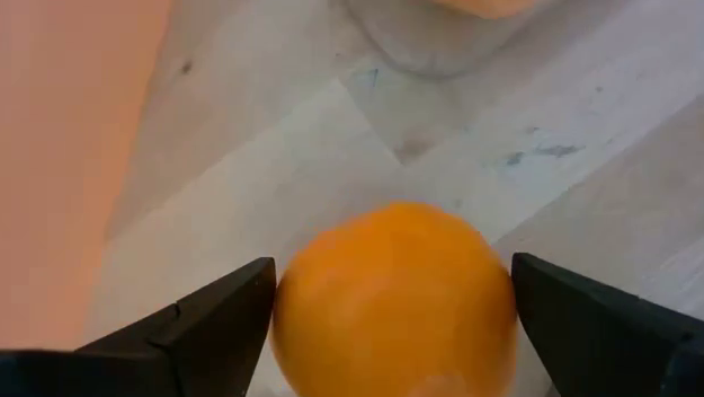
What distance is there between the round orange at pixel column 394, row 301 and point column 535, row 317?
=> Approximately 1.5 inches
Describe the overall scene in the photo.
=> A rounded, bright orange object sits between two dark gripper fingers at the bottom of the view. Beneath it is a pale, greyish surface with plank-like seams and a few dark marks. A peach-orange area runs along the left side, and part of a pale rounded item with something orange shows at the top.
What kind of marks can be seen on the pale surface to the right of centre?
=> Small dark smudges
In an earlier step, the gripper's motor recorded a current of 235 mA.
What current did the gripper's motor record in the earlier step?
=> 235 mA
how about point column 535, row 317, is it farther than 5 inches from the camera
=> No
Tell me whether the round orange at pixel column 394, row 301 is closer to the camera than point column 677, row 225.
=> Yes
What's the camera's distance to point column 439, row 197?
=> Approximately 5.6 inches
